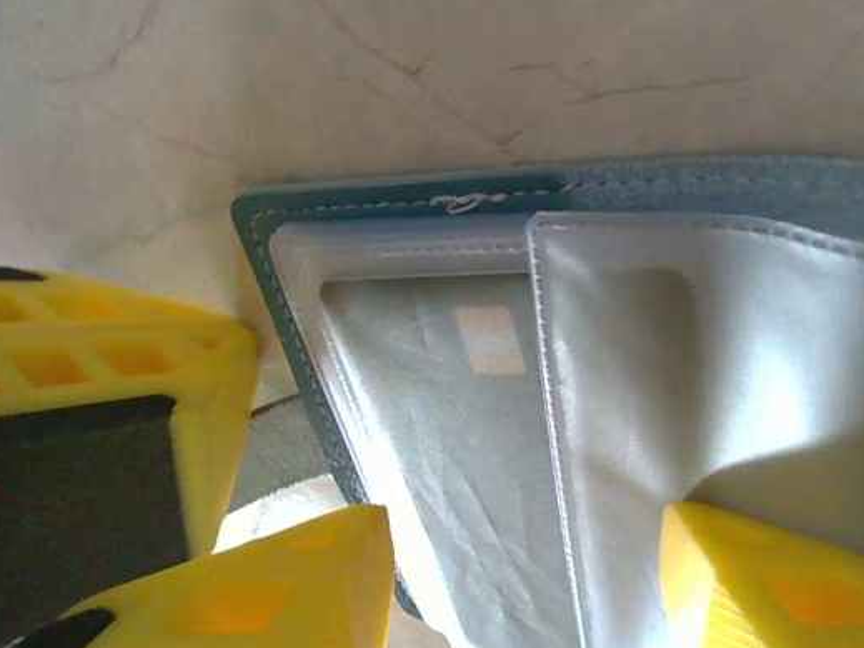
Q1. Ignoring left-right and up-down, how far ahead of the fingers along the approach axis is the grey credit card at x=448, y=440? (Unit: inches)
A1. 0.7 inches

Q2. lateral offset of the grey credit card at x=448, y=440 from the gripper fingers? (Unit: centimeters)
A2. Left by 1.2 centimeters

